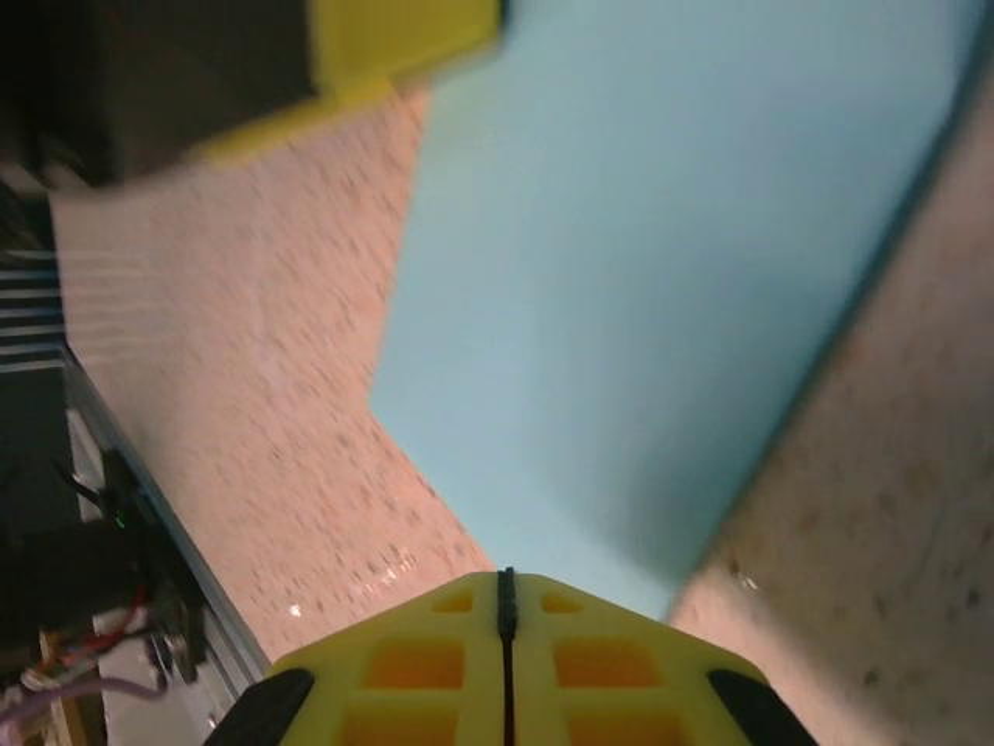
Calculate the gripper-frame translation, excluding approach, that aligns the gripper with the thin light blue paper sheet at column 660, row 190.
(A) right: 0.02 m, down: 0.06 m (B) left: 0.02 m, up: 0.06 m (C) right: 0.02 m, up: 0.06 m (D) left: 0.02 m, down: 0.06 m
C
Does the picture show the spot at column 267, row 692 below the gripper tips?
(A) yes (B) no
A
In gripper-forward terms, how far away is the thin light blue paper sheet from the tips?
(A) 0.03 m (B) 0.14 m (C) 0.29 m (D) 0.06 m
A
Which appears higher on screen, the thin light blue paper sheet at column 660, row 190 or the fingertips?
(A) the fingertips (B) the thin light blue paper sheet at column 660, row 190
B
